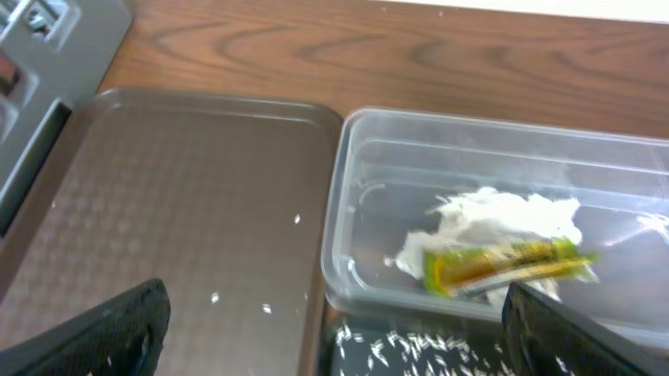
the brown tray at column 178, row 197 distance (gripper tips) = 0.29m.
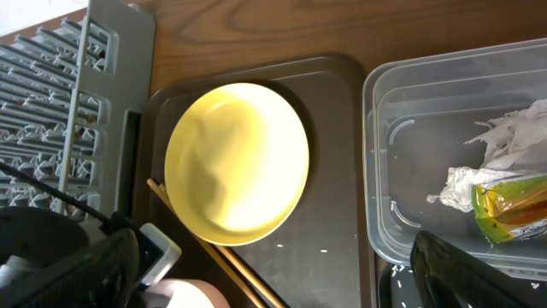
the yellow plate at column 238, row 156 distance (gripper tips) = 0.24m.
